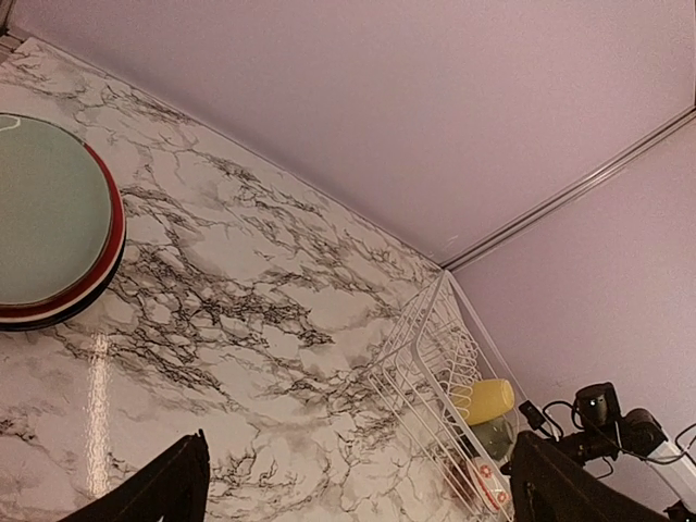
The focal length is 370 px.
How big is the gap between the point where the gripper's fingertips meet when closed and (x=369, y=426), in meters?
0.41

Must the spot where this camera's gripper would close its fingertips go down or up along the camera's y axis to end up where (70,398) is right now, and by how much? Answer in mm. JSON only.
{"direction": "down", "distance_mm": 49}

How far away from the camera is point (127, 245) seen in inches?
12.86

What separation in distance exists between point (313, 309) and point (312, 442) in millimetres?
190

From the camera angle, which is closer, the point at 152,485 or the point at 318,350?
the point at 152,485

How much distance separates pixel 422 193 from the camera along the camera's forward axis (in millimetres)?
811

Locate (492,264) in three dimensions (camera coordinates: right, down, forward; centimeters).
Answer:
(39.9, -1.0, 102.1)

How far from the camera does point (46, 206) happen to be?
237 mm

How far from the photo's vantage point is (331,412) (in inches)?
17.09

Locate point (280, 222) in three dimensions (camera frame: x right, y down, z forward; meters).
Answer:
(-0.116, -0.070, 0.556)

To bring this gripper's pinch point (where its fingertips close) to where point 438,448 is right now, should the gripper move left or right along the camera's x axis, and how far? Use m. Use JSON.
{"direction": "right", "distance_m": 0.144}

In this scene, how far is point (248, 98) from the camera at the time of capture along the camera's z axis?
52.9 centimetres

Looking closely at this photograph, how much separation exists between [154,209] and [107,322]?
155mm

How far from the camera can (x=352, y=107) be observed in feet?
1.93

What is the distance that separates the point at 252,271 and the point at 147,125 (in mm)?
253

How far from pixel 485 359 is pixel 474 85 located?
680mm

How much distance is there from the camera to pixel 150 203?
0.38 meters

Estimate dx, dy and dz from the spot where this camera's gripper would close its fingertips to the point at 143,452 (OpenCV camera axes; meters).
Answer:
(-0.175, 0.099, 0.148)

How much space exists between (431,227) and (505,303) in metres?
0.30

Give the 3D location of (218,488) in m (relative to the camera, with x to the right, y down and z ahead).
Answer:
(-0.123, 0.198, 0.273)

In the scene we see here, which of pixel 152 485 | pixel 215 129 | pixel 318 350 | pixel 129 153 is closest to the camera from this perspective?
pixel 152 485

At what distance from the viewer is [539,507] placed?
0.248ft

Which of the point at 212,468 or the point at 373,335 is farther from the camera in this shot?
the point at 373,335

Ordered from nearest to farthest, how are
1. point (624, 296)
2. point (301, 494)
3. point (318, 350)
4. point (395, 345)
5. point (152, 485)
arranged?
point (152, 485) → point (301, 494) → point (318, 350) → point (395, 345) → point (624, 296)

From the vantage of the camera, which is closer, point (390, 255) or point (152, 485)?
point (152, 485)

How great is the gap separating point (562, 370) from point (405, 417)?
0.50 meters

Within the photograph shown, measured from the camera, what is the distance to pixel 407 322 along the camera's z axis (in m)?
0.71
